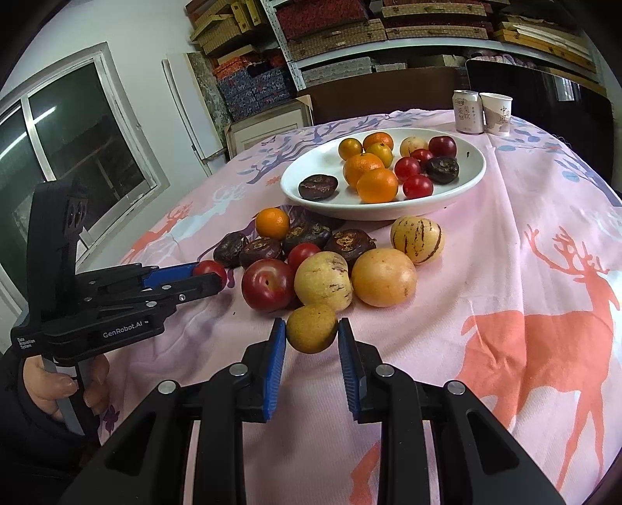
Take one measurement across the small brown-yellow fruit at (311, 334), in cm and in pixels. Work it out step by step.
Actual span ≈ 2.5 cm
Edges: (311, 304), (311, 353)
Apparent span = 353 - 304 = 49 px
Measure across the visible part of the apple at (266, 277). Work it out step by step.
Actual span ≈ 3.7 cm
Edges: (266, 259), (268, 311)
Apparent span = √((268 - 266)² + (311 - 259)²) = 52 px
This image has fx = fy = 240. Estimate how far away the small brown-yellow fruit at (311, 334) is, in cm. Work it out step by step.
Distance from the camera = focal length · actual span / apparent span = 240 · 2.5 / 49 = 12.2 cm
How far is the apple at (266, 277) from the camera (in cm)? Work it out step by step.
Distance from the camera = focal length · actual span / apparent span = 240 · 3.7 / 52 = 17.1 cm
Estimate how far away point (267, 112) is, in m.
1.24
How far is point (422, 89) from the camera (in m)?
0.85
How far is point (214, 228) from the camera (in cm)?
32.8
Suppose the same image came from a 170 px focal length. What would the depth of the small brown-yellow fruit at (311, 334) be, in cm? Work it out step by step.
Distance from the camera = focal length · actual span / apparent span = 170 · 2.5 / 49 = 8.7 cm
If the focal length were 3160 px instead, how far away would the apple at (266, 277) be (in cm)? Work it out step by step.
Distance from the camera = focal length · actual span / apparent span = 3160 · 3.7 / 52 = 224.8 cm
